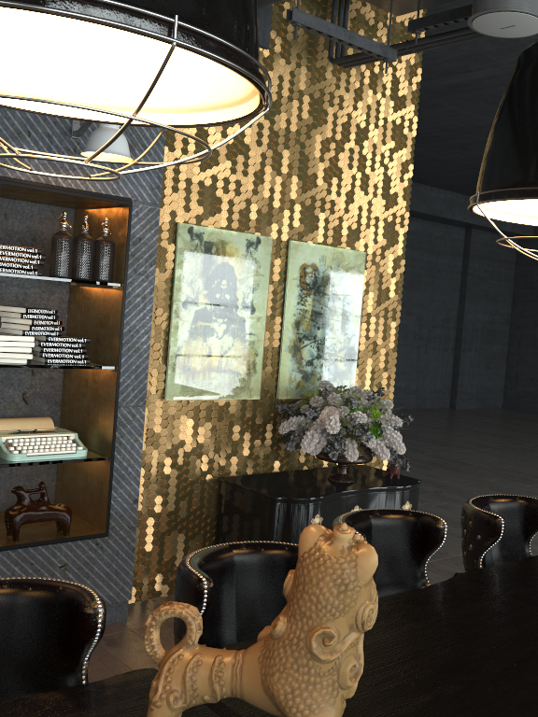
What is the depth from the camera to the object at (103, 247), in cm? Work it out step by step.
Edge pixels: (106, 219), (103, 284)
Real span across the view ≈ 35.3 cm
Span in the image = sqrt((106 - 103)^2 + (284 - 219)^2) = 65 px
Focal length ≈ 830 px
Distance from the camera = focal length * real span / span in the image = 830 * 35.3 / 65 = 450.8 cm
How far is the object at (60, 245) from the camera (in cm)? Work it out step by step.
Edge pixels: (64, 211), (60, 277)
Real span across the view ≈ 34.4 cm
Span in the image = sqrt((64 - 60)^2 + (277 - 211)^2) = 66 px
Distance from the camera = focal length * real span / span in the image = 830 * 34.4 / 66 = 432.6 cm
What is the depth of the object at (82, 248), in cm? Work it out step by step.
Edge pixels: (86, 214), (81, 281)
Real span across the view ≈ 35.6 cm
Span in the image = sqrt((86 - 81)^2 + (281 - 214)^2) = 67 px
Distance from the camera = focal length * real span / span in the image = 830 * 35.6 / 67 = 441.0 cm
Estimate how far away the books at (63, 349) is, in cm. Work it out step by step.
Edge pixels: (33, 349), (87, 350)
Real span across the view ≈ 28.8 cm
Span in the image = sqrt((87 - 33)^2 + (350 - 349)^2) = 54 px
Distance from the camera = focal length * real span / span in the image = 830 * 28.8 / 54 = 442.7 cm
